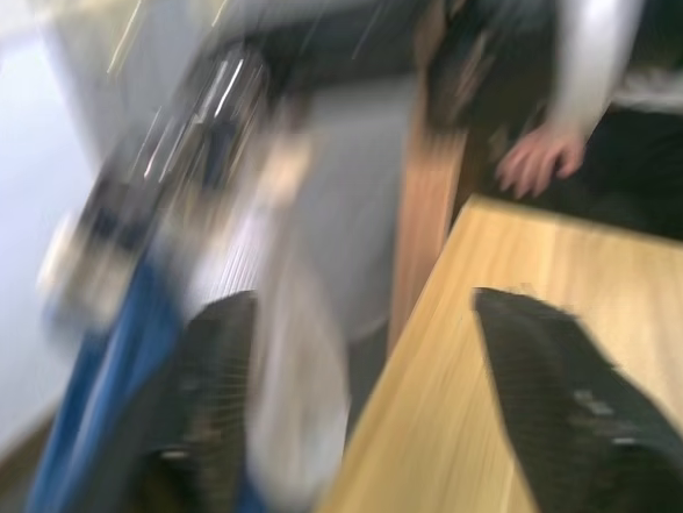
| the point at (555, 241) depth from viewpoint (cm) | 45.4 |
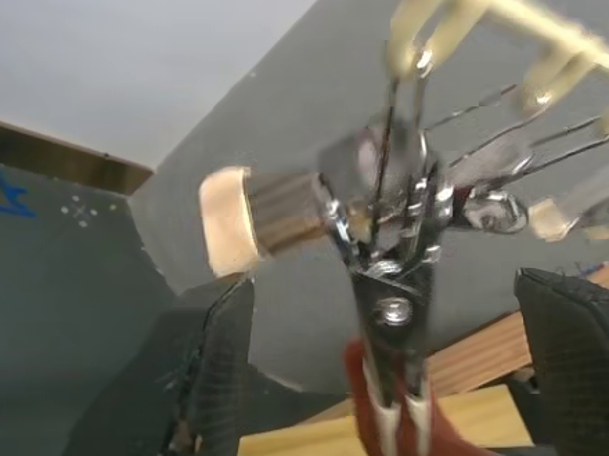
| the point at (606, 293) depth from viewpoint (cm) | 8.1 |
